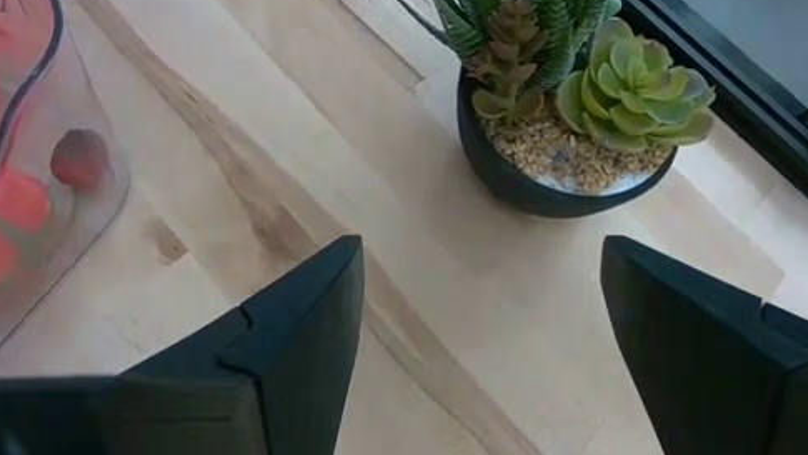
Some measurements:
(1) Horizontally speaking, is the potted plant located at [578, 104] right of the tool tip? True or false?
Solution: true
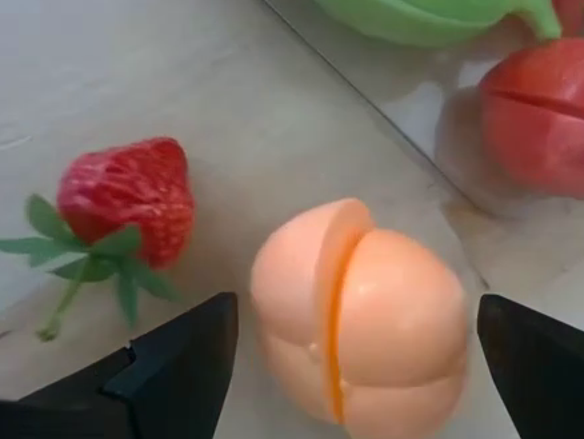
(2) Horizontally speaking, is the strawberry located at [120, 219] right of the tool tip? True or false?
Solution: false
